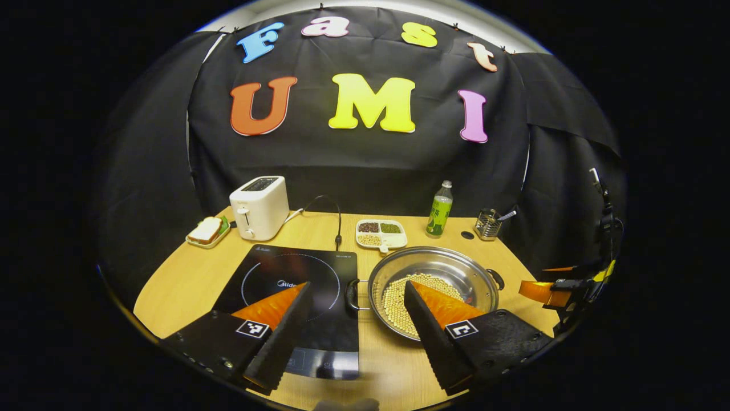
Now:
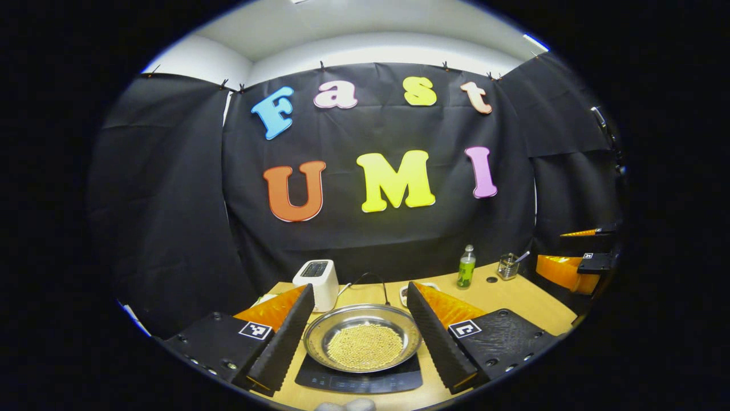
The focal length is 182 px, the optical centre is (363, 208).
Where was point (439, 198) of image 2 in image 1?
[420, 128]
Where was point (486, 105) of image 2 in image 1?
[492, 65]
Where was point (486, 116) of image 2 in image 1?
[490, 73]
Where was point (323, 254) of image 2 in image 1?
[277, 172]
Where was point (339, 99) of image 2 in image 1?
[329, 30]
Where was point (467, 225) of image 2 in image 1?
[448, 165]
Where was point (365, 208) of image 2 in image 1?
[332, 123]
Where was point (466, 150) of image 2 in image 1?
[460, 92]
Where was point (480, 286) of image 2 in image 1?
[453, 240]
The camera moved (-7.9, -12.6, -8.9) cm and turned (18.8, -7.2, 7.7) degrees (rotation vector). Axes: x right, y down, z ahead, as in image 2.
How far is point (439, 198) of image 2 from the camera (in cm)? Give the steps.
In image 1: (420, 128)
Lens distortion: too large to triangulate
Estimated depth ~ 82.4 cm
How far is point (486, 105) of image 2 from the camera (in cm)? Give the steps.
In image 1: (492, 65)
Lens distortion: too large to triangulate
Estimated depth ~ 79.3 cm
